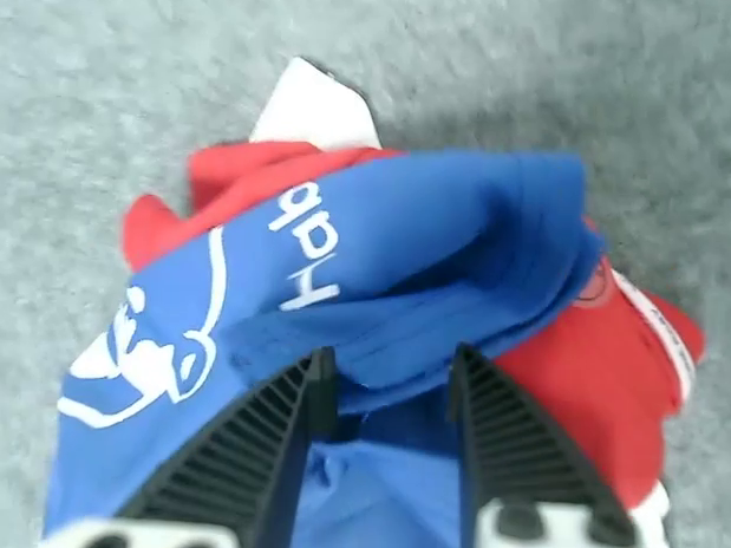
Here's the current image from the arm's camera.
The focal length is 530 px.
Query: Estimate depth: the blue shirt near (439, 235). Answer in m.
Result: 0.150 metres
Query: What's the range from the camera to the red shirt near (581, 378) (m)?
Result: 0.147 metres
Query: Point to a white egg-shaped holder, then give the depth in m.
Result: No white egg-shaped holder in view, so I can't say.
